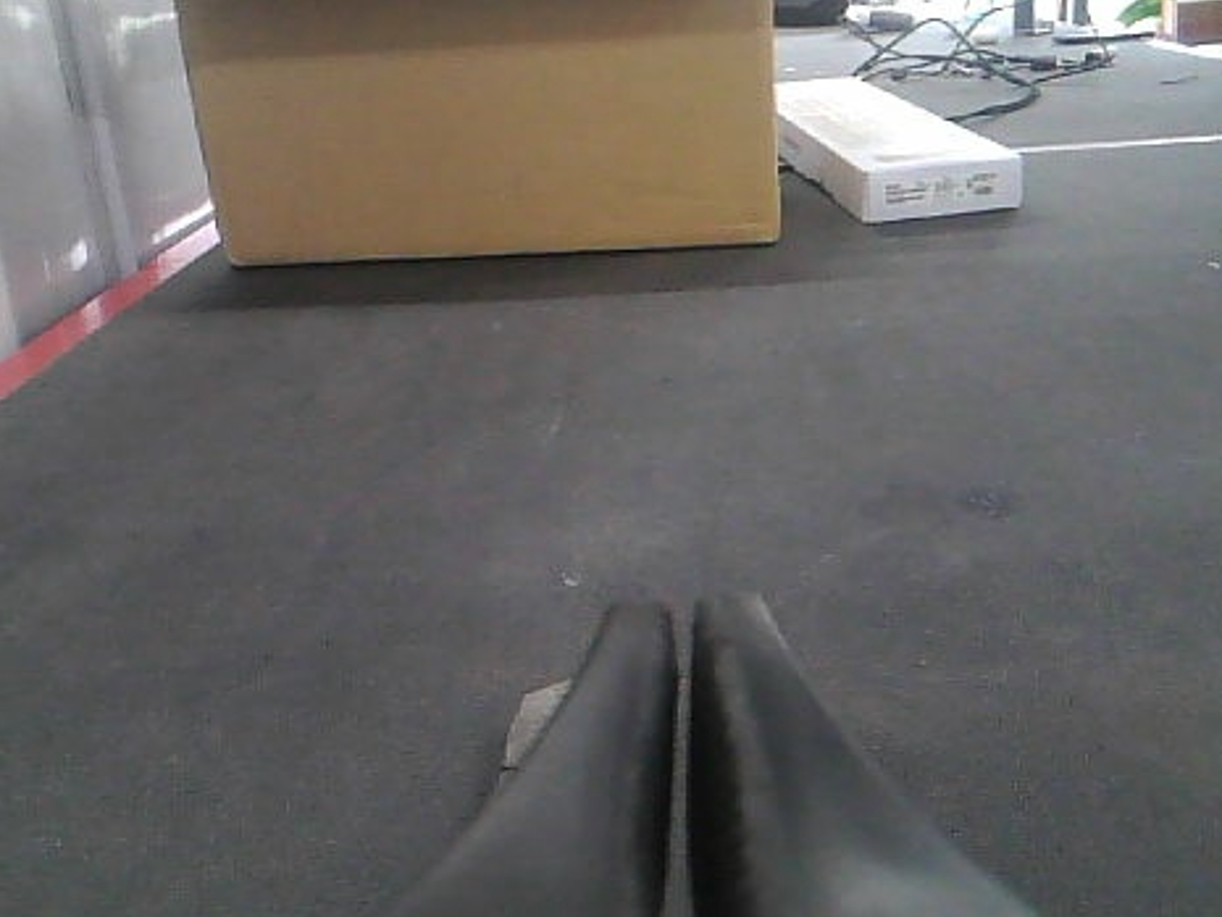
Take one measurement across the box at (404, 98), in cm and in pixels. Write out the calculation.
Physical span ≈ 44.9 cm
Edge pixels: (196, 108), (771, 82)
Span in the image = √((771 − 196)² + (108 − 82)²) = 576 px
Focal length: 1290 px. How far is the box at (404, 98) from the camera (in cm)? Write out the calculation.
Depth = focal length × physical span / span in the image = 1290 × 44.9 / 576 = 100.6 cm
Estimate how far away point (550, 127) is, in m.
1.017
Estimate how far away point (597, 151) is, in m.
1.024
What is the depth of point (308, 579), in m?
0.549
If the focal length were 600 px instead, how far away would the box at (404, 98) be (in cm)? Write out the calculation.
Depth = focal length × physical span / span in the image = 600 × 44.9 / 576 = 46.8 cm
